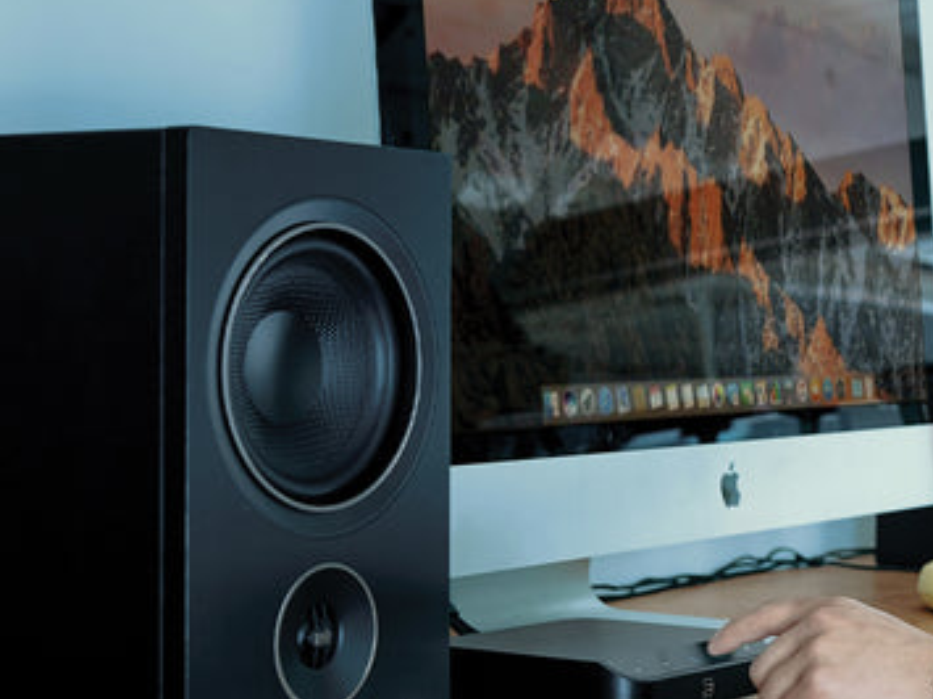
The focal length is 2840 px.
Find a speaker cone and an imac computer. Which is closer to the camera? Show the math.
Speaker cone: pixel (319, 366), depth ~ 140.8 cm
Imac computer: pixel (645, 216), depth ~ 173.7 cm
Depths: 140.8 < 173.7
Closer: speaker cone
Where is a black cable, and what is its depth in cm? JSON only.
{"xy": [737, 571], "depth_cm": 218.8}
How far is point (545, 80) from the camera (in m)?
1.677
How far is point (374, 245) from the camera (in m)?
1.412
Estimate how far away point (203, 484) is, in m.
1.326
